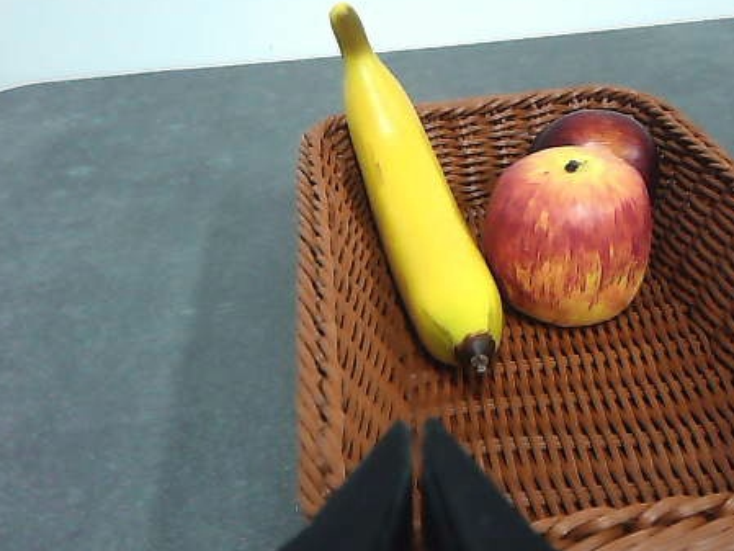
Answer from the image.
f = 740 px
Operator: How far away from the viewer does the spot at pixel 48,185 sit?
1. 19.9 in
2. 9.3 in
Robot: 1. 19.9 in
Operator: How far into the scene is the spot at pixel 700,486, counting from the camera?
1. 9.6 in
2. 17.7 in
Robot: 1. 9.6 in
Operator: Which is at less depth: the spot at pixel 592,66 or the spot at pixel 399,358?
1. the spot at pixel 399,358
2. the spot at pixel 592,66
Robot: 1. the spot at pixel 399,358
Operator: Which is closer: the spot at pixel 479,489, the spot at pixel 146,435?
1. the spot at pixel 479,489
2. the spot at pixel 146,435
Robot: 1. the spot at pixel 479,489
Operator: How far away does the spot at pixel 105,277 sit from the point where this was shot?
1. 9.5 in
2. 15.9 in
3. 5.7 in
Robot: 2. 15.9 in
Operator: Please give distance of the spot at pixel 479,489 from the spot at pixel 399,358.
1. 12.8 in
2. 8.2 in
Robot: 2. 8.2 in
